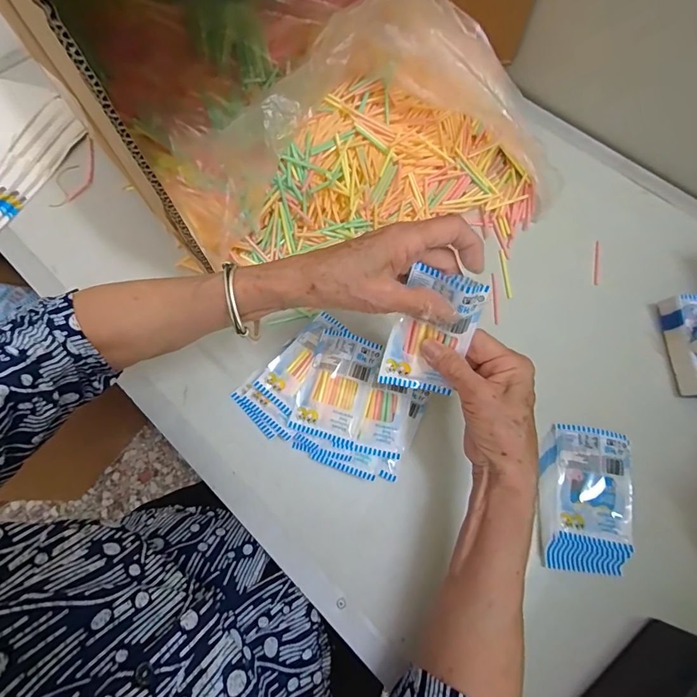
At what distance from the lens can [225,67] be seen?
42.7 centimetres

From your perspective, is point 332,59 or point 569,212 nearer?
point 332,59

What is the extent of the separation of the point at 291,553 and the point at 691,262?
57.2 centimetres

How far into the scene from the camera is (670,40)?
0.592m

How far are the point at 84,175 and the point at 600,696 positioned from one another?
2.451ft

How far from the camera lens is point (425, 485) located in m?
0.388

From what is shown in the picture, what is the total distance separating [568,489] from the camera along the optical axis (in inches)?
14.65

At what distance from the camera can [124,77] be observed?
40.7cm

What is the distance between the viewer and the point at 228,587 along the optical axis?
35.3 cm

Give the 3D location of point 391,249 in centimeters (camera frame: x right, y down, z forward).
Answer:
(2.9, -6.6, 26.6)

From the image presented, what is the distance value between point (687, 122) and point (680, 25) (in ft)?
0.449

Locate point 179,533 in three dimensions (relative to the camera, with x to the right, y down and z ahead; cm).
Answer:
(-16.3, 17.9, 38.8)

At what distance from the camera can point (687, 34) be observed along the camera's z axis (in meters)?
0.582

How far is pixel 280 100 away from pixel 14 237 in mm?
373

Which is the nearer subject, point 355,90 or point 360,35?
point 360,35

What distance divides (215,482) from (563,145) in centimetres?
59.1

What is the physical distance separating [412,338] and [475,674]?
0.743ft

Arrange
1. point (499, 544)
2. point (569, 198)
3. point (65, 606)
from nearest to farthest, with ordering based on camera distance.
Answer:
point (65, 606), point (499, 544), point (569, 198)

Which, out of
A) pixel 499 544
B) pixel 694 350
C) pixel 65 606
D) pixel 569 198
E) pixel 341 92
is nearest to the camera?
pixel 65 606

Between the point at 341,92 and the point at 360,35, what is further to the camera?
the point at 341,92

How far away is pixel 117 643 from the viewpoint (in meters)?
0.242

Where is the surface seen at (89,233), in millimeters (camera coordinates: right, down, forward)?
(-323, -143, 499)

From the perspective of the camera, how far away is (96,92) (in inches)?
9.17
